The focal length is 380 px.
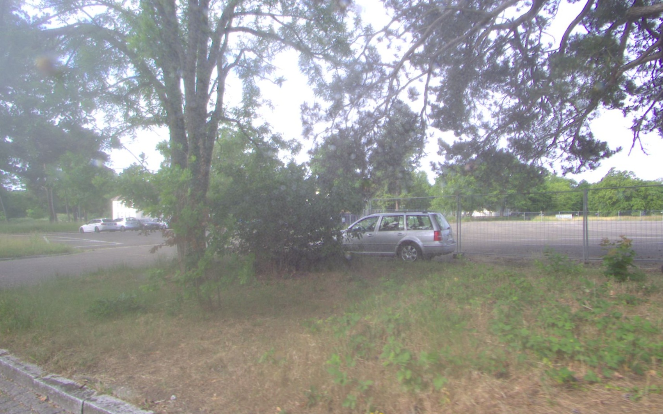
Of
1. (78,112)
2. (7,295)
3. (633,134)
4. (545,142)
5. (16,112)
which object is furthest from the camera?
(545,142)

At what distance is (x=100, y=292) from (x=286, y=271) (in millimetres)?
3433

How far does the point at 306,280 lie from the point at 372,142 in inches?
118

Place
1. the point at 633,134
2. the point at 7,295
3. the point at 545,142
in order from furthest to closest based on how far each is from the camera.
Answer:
1. the point at 545,142
2. the point at 633,134
3. the point at 7,295

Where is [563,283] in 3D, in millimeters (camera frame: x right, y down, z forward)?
(3866, 1225, 6315)

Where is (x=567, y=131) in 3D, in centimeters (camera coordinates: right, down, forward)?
(647, -197, 1050)

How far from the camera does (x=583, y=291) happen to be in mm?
5365

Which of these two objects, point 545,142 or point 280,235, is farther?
point 545,142

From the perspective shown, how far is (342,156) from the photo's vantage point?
8.62 meters

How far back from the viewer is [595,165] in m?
10.8

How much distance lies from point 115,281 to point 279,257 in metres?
3.24

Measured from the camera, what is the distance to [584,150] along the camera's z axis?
10.2 meters

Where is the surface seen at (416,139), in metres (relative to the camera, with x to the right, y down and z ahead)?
(2.01, -1.53, 9.11)

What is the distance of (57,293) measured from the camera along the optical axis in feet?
20.7

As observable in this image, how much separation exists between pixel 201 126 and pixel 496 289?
5659 mm

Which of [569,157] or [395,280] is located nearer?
[395,280]

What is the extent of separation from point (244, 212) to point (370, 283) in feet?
8.66

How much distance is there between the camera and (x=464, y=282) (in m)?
5.74

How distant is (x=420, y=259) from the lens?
1010 cm

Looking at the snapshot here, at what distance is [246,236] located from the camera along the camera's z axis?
7942 mm

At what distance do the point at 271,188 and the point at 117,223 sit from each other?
39051mm

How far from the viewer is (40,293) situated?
651 centimetres

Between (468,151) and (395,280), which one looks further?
(468,151)
